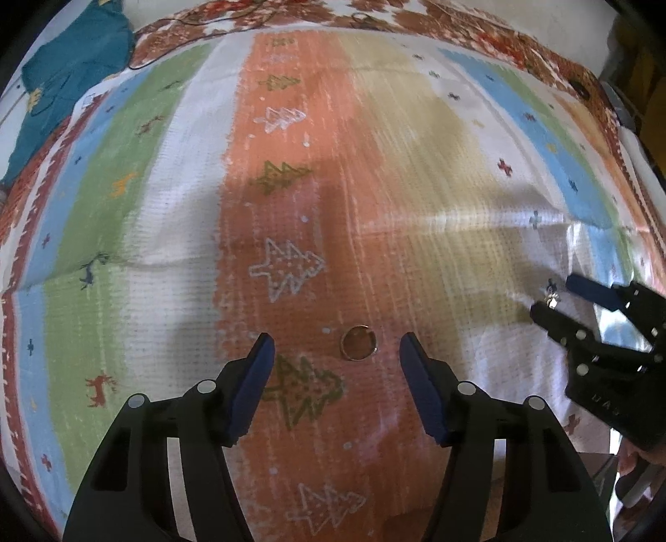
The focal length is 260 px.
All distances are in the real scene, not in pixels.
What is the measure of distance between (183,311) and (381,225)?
125 millimetres

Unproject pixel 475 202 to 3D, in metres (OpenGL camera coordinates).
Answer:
(0.099, 0.052, -0.159)

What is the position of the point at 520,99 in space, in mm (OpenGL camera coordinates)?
(304, 291, -264)

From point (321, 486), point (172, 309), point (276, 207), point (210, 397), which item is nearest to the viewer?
point (210, 397)

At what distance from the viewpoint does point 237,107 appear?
18.1 centimetres

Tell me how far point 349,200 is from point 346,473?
0.156 m

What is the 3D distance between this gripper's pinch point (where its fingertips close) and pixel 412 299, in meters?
0.047

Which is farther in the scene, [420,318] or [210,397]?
[420,318]

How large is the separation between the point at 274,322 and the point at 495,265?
142 millimetres

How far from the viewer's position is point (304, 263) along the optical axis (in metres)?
0.140

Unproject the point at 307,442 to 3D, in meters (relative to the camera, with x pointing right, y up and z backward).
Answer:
(-0.015, -0.082, -0.106)

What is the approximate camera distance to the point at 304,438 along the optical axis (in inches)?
4.19

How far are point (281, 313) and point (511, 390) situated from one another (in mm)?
148

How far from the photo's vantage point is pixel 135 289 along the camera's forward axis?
120 mm

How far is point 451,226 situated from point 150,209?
20.6 centimetres

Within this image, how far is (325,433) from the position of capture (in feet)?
0.358

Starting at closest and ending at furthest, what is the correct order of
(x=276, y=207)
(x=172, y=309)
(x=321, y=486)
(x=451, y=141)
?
(x=321, y=486) < (x=172, y=309) < (x=276, y=207) < (x=451, y=141)

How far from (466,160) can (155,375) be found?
0.859ft

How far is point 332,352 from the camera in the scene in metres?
0.125

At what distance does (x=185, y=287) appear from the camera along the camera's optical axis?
126 millimetres

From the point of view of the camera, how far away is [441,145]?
179 mm

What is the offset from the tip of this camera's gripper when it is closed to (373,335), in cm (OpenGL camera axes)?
(1.9, 0.3, 0.1)

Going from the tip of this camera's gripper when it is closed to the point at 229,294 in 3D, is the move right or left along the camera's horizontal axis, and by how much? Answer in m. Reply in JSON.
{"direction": "left", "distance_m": 0.058}

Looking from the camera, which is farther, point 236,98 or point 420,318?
point 236,98

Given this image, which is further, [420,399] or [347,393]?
[347,393]

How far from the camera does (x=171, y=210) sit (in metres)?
0.141

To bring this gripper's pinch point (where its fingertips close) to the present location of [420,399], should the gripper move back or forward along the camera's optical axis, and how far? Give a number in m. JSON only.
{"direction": "back", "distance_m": 0.046}
